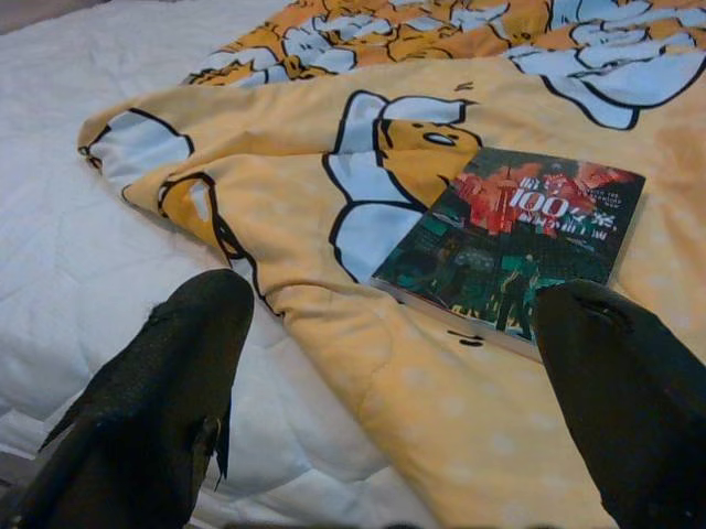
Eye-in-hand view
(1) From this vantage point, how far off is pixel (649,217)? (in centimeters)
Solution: 32.9 cm
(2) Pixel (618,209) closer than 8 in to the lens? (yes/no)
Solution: No
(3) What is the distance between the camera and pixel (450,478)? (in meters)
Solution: 0.213 m
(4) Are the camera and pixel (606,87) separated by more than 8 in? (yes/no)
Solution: Yes
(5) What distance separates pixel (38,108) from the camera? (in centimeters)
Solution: 68.5 cm
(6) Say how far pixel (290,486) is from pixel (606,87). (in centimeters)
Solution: 47.0 cm
